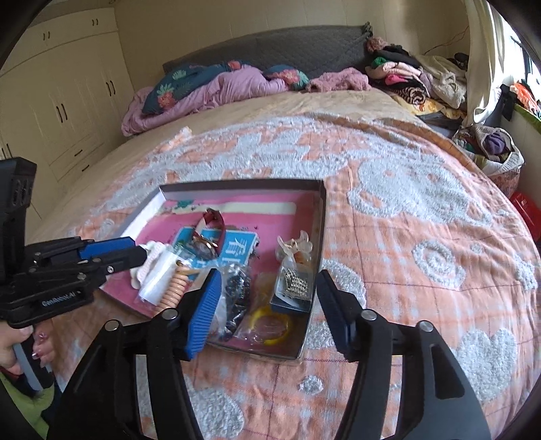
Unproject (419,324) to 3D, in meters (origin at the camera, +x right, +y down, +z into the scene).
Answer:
(0.062, 0.042, 0.061)

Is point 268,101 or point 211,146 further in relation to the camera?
point 268,101

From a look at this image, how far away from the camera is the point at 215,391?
0.136 m

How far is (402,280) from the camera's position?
0.173 meters

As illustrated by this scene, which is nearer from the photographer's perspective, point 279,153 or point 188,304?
point 188,304

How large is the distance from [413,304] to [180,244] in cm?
29.3

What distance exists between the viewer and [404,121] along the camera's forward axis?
474 millimetres

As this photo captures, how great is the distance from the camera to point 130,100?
198.1 cm

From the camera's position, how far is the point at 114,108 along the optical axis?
176.5 cm

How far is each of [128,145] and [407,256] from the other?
155.0 cm

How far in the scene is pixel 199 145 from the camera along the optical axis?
1.967 ft

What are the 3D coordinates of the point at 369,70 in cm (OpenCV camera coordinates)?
(84.7, -127.4, 124.6)

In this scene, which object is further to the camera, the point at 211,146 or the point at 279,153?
the point at 211,146

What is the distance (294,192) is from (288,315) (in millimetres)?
182

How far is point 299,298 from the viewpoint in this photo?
156 mm

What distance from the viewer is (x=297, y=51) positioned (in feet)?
4.458

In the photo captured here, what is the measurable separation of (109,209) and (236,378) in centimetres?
50.8
